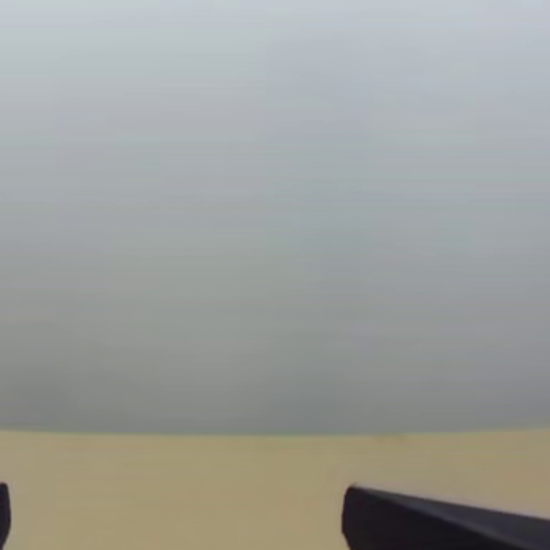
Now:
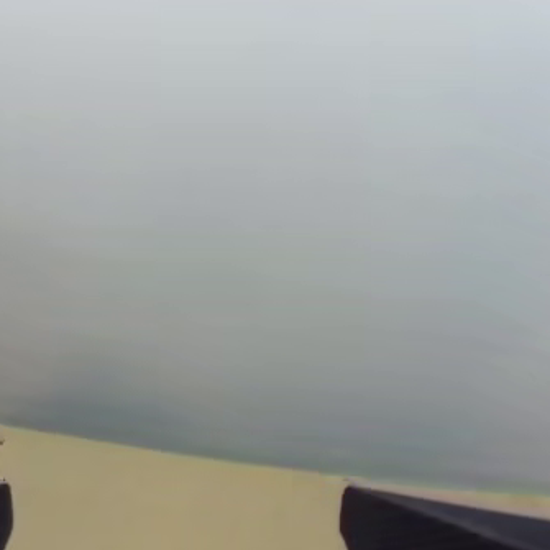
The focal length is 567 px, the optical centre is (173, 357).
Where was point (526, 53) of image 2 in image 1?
[307, 8]
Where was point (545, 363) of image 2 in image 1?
[376, 285]
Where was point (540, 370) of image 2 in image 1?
[372, 292]
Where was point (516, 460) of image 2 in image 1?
[370, 391]
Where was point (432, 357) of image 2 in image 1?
[259, 288]
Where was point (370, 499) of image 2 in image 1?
on the gripper
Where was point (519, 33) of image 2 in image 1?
out of view
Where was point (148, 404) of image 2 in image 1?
out of view
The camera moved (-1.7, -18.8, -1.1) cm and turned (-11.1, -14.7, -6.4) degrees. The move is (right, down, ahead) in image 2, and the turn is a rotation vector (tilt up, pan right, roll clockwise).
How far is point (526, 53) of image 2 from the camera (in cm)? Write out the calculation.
In image 1: (307, 8)
Lens distortion: too large to triangulate
Depth by eye: about 44.9 cm
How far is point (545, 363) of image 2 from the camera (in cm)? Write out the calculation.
In image 1: (376, 285)
Lens distortion: too large to triangulate
Depth by eye: about 59.7 cm
